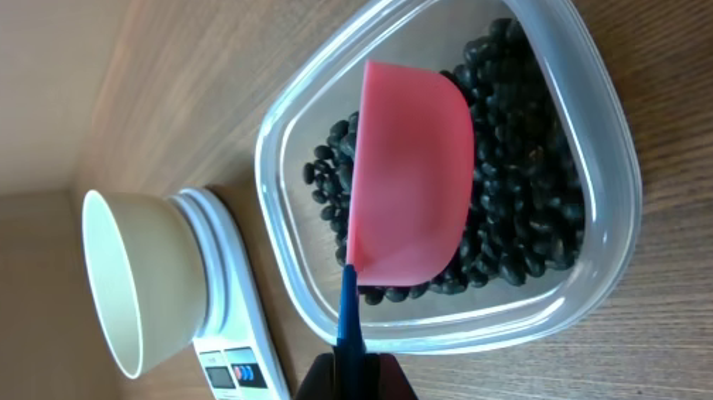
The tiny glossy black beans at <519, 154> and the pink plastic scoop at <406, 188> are 48 mm apart.
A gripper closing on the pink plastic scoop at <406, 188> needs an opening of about 35 mm.
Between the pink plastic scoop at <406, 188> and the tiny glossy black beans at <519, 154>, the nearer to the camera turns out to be the pink plastic scoop.
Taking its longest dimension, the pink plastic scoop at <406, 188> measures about 66 mm.
